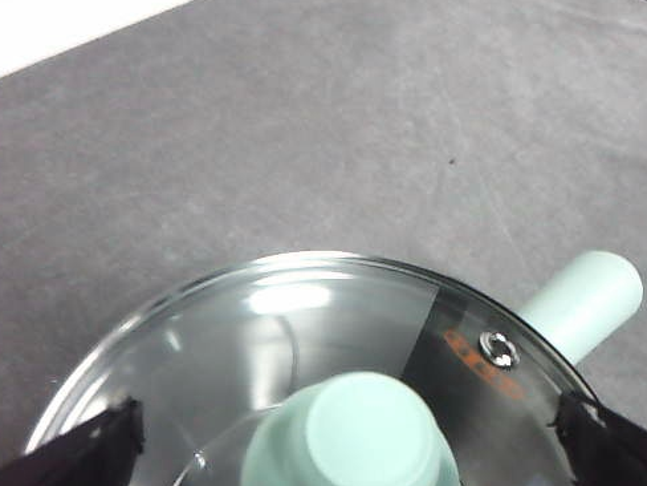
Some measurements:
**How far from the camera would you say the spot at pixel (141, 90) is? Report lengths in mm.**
around 465 mm

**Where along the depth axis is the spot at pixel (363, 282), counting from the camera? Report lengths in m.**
around 0.187 m

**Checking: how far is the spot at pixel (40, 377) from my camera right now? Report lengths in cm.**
around 31.4 cm

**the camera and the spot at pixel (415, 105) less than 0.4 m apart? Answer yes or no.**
no

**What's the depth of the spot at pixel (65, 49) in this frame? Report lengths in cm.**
around 49.4 cm

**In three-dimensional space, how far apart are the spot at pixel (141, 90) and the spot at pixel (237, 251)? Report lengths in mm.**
around 169 mm

